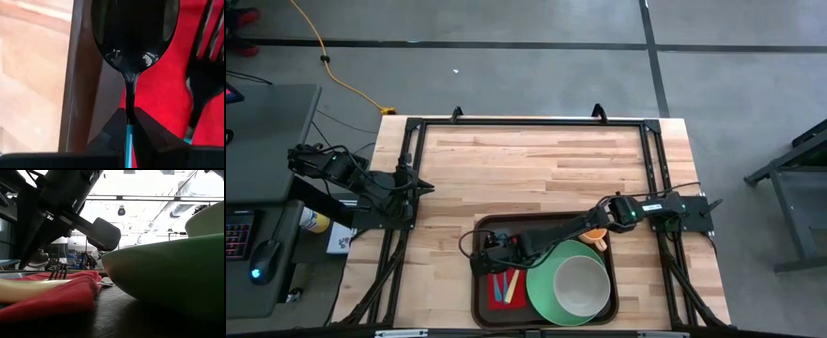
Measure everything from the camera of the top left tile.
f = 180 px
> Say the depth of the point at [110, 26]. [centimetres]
9.1 centimetres.
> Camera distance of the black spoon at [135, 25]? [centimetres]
8.9 centimetres.
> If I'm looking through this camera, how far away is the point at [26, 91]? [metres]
0.219 metres.
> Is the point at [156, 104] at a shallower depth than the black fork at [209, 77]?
Nope.
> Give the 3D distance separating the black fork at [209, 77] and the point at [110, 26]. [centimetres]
6.6 centimetres.
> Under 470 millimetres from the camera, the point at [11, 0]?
Yep.
